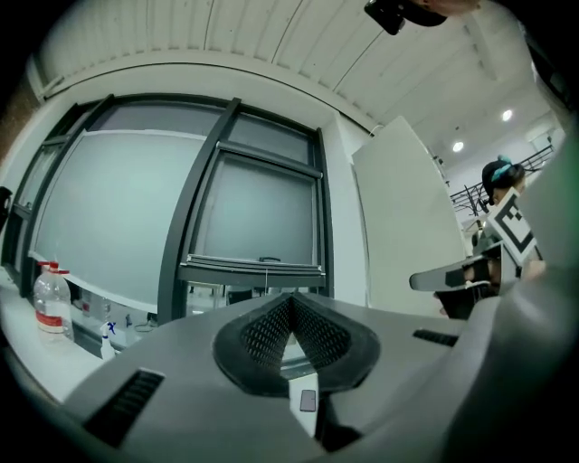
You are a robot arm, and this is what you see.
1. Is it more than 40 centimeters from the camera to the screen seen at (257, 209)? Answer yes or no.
Yes.
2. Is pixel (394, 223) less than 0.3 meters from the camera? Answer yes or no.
No.
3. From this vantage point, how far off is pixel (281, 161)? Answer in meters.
~0.933 meters.
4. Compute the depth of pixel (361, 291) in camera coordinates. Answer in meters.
~0.616 meters.
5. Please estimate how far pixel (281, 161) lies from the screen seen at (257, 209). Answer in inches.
~15.7 inches.
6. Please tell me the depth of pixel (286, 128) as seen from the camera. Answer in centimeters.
~126.8 centimeters.
